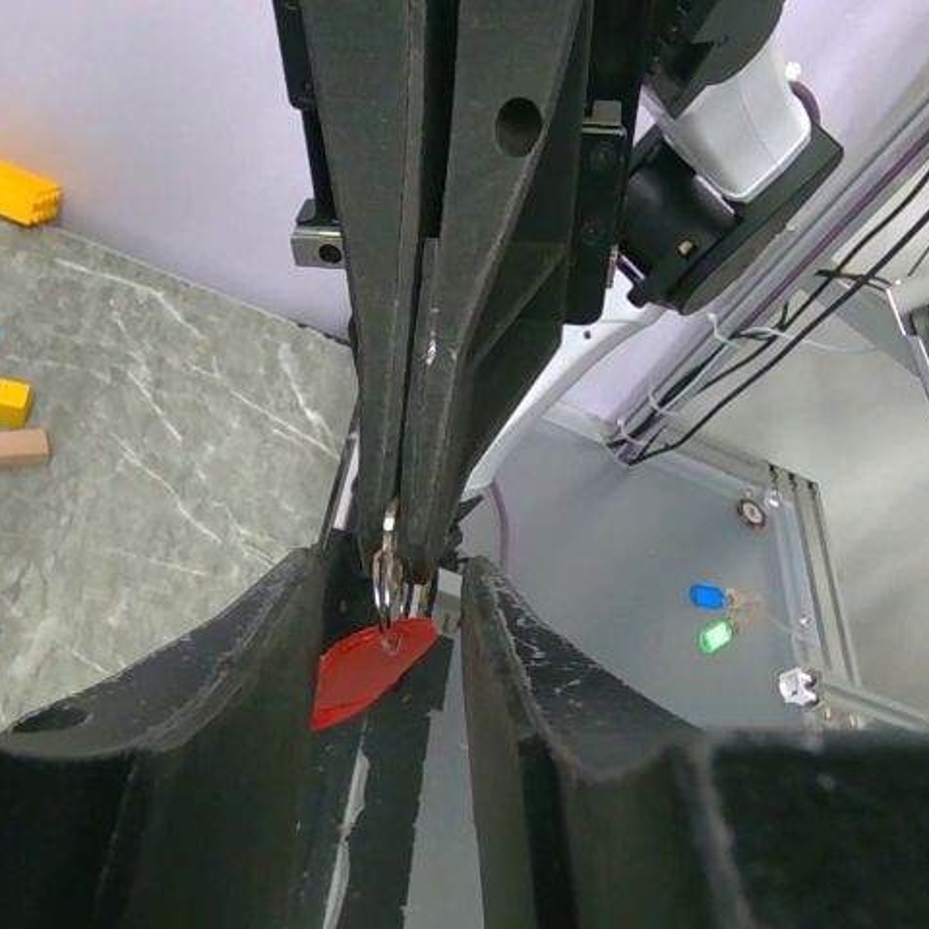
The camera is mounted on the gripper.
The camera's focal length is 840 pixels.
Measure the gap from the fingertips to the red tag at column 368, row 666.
2.1 cm
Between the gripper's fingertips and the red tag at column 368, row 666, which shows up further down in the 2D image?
the red tag at column 368, row 666
